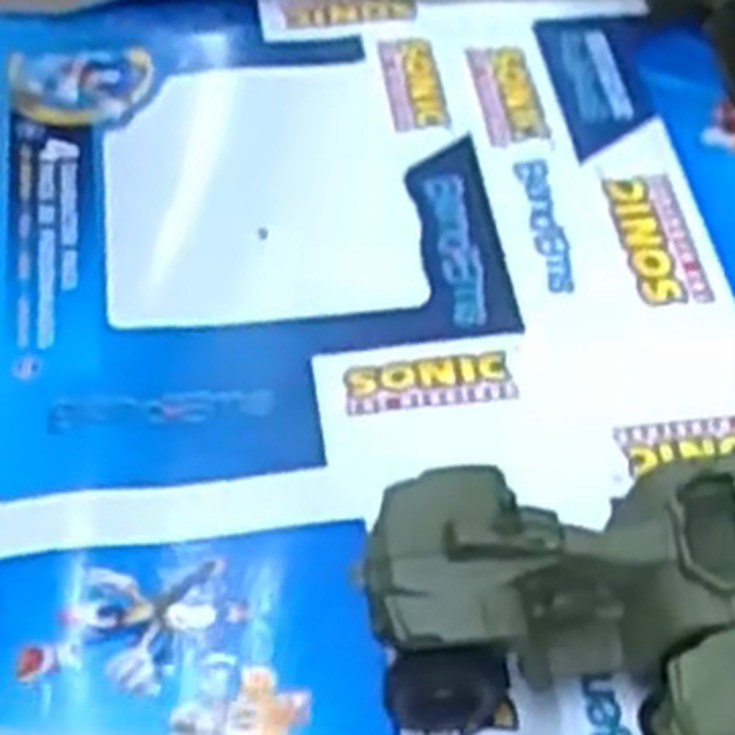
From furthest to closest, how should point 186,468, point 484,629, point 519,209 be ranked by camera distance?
point 519,209, point 186,468, point 484,629

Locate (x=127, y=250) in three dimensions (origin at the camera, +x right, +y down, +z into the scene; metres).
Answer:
(-0.123, -0.060, 0.805)

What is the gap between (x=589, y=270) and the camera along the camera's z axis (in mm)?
753

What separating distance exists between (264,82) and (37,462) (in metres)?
0.26

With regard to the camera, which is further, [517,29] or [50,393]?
[517,29]

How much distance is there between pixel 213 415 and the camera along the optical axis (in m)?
0.69

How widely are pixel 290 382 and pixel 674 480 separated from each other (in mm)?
198

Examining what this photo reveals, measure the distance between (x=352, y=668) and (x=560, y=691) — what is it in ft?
0.27

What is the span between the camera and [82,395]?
2.290ft

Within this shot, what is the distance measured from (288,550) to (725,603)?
18.5 centimetres

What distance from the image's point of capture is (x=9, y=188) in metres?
0.80

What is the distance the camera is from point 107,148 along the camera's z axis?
809 millimetres

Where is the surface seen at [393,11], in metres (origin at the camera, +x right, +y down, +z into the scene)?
(0.015, -0.203, 0.881)

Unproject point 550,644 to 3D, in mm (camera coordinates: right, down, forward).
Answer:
(70, 106, 576)

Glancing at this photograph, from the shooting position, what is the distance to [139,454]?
0.68 meters

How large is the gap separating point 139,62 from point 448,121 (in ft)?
0.57

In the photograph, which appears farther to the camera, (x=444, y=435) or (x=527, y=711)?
(x=444, y=435)

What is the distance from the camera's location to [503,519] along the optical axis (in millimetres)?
545

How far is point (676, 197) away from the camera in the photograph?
778 millimetres

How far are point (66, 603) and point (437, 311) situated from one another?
22.3cm

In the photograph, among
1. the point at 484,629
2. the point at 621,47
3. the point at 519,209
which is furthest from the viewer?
the point at 621,47

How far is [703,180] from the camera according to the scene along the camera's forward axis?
31.48 inches

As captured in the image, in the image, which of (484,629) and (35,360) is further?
(35,360)
